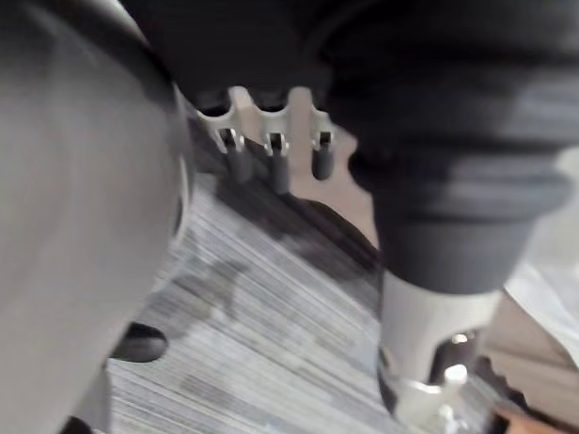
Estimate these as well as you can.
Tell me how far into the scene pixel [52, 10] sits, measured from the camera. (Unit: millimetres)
around 81 millimetres
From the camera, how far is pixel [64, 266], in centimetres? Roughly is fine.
around 10 centimetres
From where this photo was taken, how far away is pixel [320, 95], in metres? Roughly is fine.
around 0.08 metres
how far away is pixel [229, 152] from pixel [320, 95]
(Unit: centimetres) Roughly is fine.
around 9 centimetres
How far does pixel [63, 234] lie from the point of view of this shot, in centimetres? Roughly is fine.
around 9 centimetres
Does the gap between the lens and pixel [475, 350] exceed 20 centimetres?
nope
